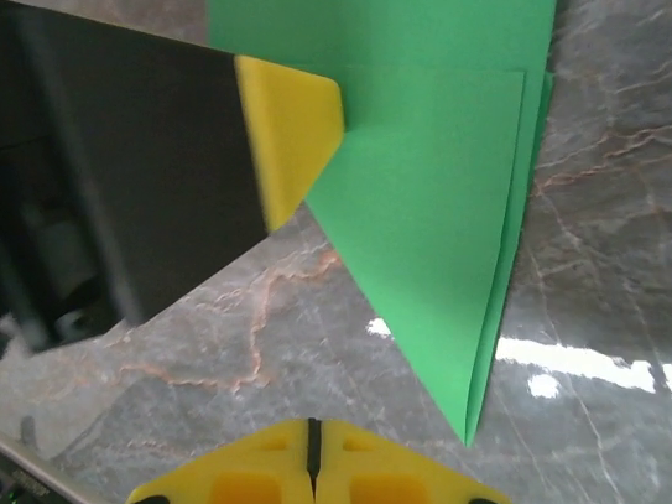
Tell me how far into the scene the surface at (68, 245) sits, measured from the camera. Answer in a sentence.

It's roughly 9.4 centimeters from the lens.

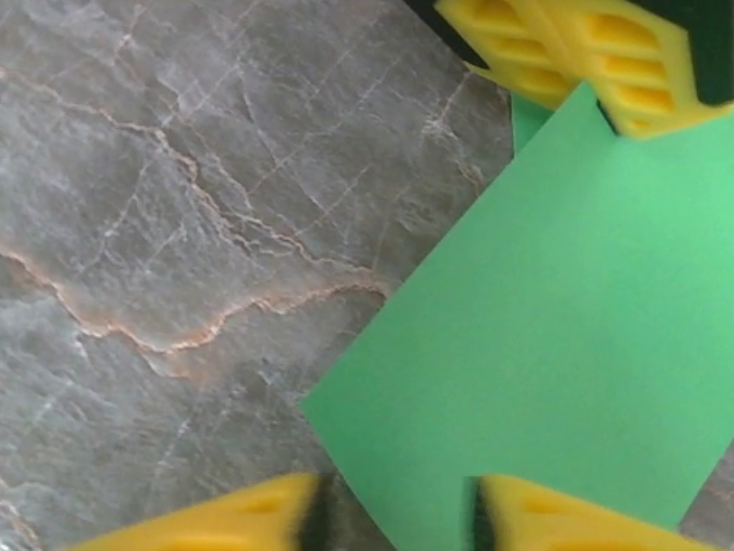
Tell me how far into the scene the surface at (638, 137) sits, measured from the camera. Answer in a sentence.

It's roughly 12.5 centimeters from the lens.

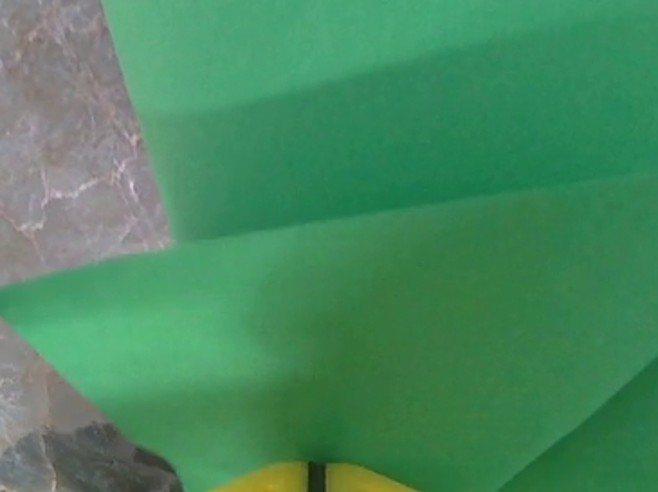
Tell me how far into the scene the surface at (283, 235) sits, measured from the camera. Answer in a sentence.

It's roughly 8.7 centimeters from the lens.

